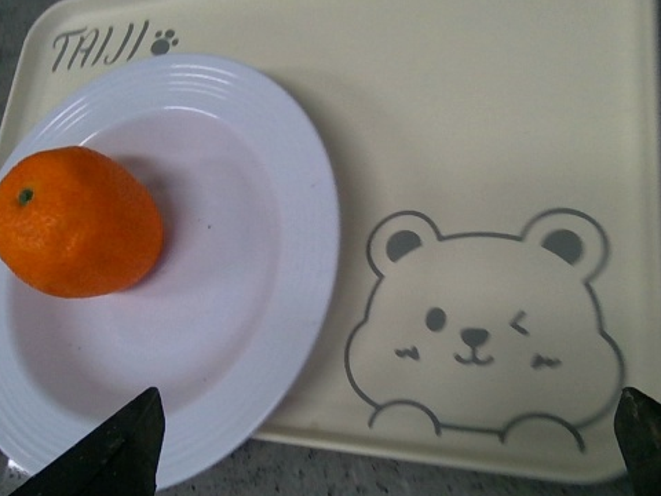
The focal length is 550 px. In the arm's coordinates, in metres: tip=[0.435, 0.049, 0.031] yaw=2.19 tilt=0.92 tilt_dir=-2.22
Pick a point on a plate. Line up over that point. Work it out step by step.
Plate: pixel (216, 331)
Spot straight below the gripper: (470, 441)
Offset right in the image ≈ -0.118 m
Offset up in the image ≈ 0.052 m
Image right, in the arm's axes = (cos(yaw), sin(yaw)) = (cos(2.19), sin(2.19)) = (-0.580, 0.814)
Image up, in the arm's axes = (-sin(yaw), cos(yaw)) = (-0.814, -0.580)
Move = offset right × image right + offset up × image up = -0.118 × (-0.580, 0.814) + 0.052 × (-0.814, -0.580) = (0.026, -0.126) m
Goal = tip + move = (0.435, 0.049) + (0.026, -0.126) = (0.461, -0.077) m
Distance to move = √(0.026² + (-0.126)²) = 0.129 m
Lined up before the move (within 0.02 m)? 0.129 ≥ 0.02, so no
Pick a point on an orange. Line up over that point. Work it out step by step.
Orange: pixel (76, 228)
Spot straight below the gripper: (470, 441)
Offset right in the image ≈ -0.154 m
Offset up in the image ≈ 0.087 m
Image right, in the arm's axes = (cos(yaw), sin(yaw)) = (cos(2.19), sin(2.19)) = (-0.580, 0.814)
Image up, in the arm's axes = (-sin(yaw), cos(yaw)) = (-0.814, -0.580)
Move = offset right × image right + offset up × image up = -0.154 × (-0.580, 0.814) + 0.087 × (-0.814, -0.580) = (0.019, -0.176) m
Goal = tip + move = (0.435, 0.049) + (0.019, -0.176) = (0.454, -0.127) m
Distance to move = √(0.019² + (-0.176)²) = 0.177 m
Lined up before the move (within 0.02 m)? 0.177 ≥ 0.02, so no
